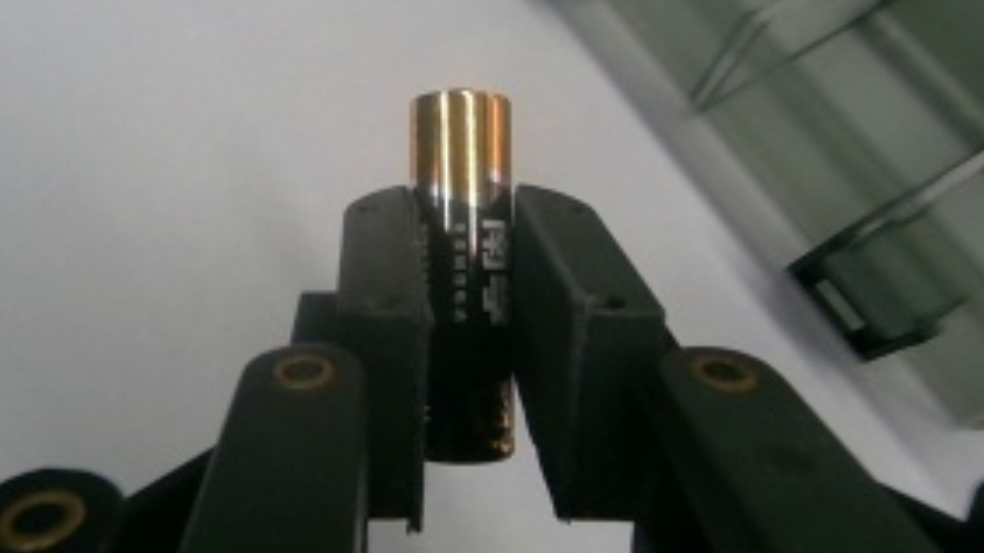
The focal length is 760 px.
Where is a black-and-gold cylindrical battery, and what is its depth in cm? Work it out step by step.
Location: (460, 117)
Endpoints: (458, 89), (475, 459)
Size in pixels = √((475 − 458)² + (459 − 89)²) = 370 px
Physical size ≈ 5.1 cm
Distance = focal length × physical size / size in pixels = 760 × 5.1 / 370 = 10.5 cm
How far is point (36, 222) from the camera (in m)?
0.195
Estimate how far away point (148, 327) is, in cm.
18.5
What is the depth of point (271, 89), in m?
0.207
